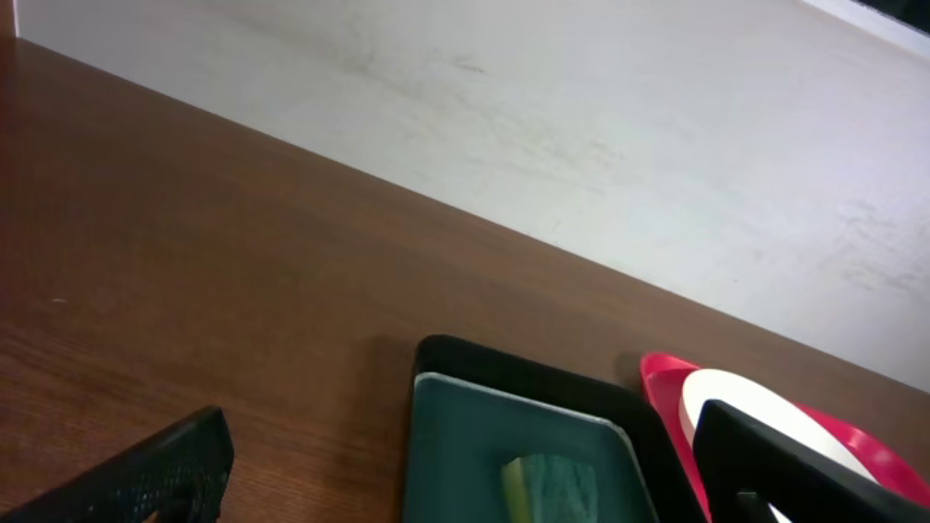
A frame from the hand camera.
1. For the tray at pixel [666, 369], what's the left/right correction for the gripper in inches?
From here, 7.8 in right.
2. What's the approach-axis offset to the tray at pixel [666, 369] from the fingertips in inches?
Close to 12.0 in.
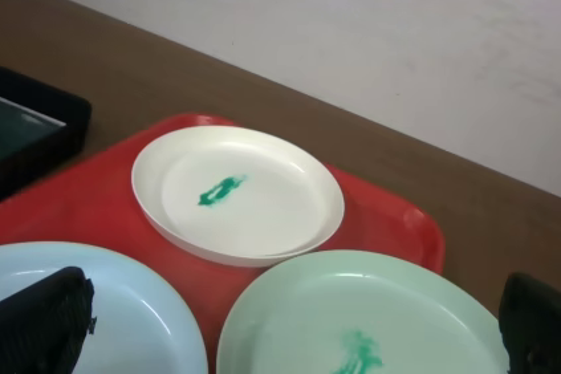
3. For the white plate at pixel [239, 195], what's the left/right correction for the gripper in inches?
From here, 2.0 in left.
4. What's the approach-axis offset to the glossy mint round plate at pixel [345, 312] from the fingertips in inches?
Close to 6.0 in.
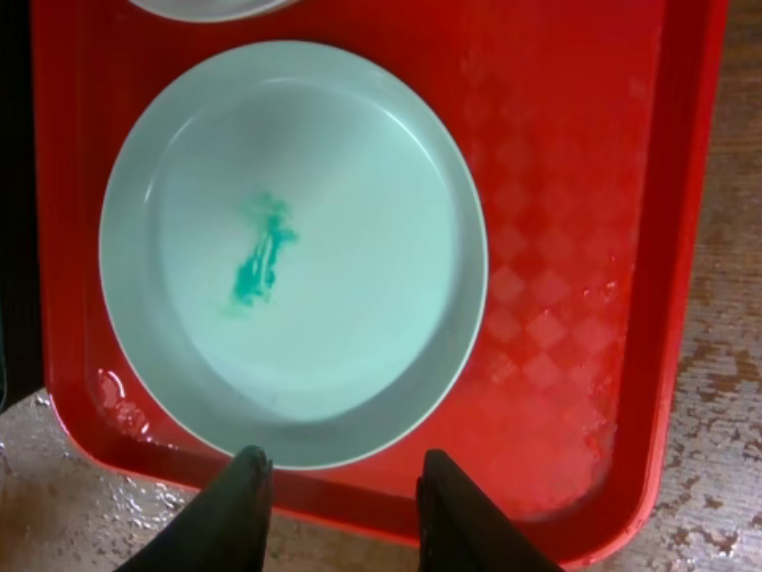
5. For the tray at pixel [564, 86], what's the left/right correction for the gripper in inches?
From here, 3.4 in right.
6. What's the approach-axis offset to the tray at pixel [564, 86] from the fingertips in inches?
Close to 5.6 in.
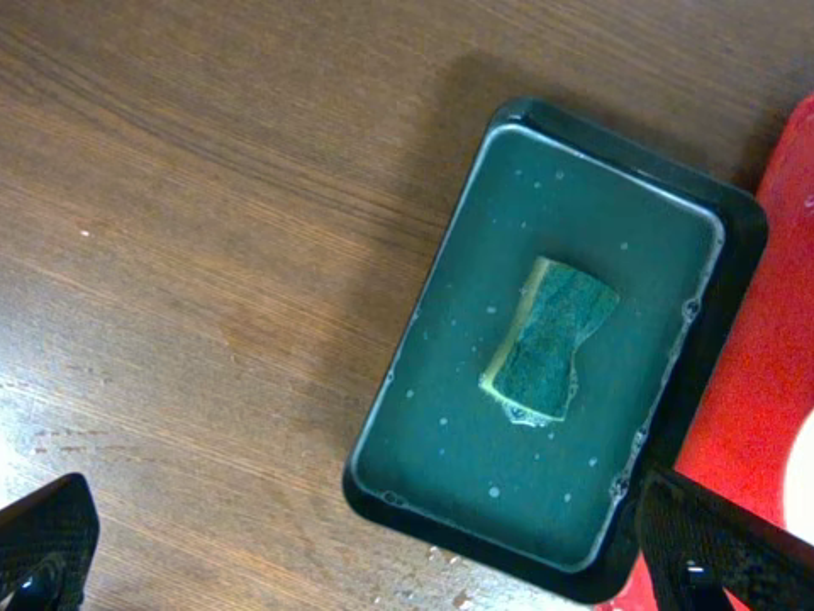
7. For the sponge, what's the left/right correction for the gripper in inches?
From here, 4.8 in right.
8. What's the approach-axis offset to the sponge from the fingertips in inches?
Close to 9.5 in.
